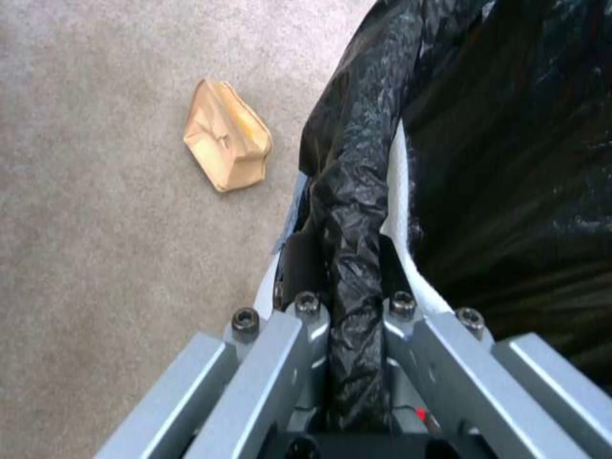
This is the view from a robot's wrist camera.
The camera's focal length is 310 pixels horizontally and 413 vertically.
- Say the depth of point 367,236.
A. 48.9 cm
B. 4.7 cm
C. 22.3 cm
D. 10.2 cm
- D
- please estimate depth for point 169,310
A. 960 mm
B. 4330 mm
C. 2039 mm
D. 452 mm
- D
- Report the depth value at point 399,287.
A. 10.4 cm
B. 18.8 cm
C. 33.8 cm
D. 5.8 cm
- A
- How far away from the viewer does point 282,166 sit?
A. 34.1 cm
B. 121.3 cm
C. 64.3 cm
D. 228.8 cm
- C
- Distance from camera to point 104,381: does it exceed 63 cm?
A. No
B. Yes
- A
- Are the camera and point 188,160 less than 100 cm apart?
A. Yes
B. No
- A
